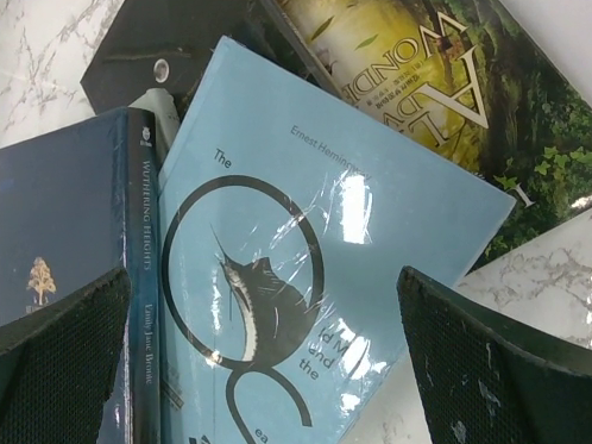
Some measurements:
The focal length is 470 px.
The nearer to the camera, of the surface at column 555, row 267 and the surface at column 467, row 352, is the surface at column 467, row 352.
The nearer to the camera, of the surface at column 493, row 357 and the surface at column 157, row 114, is the surface at column 493, row 357.
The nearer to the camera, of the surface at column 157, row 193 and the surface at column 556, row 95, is the surface at column 556, row 95.
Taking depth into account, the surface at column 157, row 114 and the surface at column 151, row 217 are 65 millimetres apart.
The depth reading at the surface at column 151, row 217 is 231 millimetres.
